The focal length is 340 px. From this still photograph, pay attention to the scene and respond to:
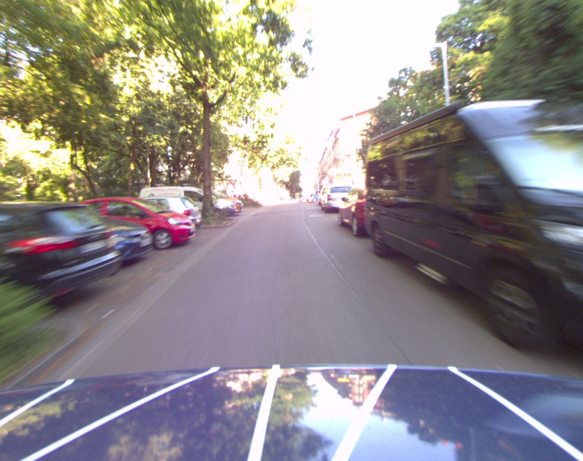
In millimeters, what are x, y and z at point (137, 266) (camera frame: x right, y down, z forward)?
(-3560, 813, 7900)

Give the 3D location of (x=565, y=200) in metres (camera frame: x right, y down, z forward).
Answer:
(2.62, -0.30, 3.39)

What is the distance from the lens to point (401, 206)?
562 cm

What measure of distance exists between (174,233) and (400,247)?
5955 mm

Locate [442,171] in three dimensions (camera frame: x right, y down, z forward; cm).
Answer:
(185, -73, 424)

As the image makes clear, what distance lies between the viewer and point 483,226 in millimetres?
3308

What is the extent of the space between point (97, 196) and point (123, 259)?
20057 millimetres

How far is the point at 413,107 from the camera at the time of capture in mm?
30967

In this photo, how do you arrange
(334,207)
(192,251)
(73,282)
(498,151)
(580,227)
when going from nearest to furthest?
(580,227)
(498,151)
(73,282)
(192,251)
(334,207)

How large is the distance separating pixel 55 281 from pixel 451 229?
475 centimetres

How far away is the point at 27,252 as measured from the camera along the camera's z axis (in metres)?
4.05

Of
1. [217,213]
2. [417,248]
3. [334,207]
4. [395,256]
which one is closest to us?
[417,248]

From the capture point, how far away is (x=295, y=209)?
888 inches

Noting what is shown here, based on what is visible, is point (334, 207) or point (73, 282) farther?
point (334, 207)

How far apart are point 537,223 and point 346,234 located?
8224 mm

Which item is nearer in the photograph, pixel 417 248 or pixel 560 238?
pixel 560 238

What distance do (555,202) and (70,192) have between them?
67.8 feet

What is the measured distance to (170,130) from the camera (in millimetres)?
23320

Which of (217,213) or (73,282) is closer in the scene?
(73,282)

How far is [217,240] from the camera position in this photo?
11480 mm

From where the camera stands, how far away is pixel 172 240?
914 centimetres

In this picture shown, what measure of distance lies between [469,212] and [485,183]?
0.47 metres

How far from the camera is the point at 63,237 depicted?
4423mm
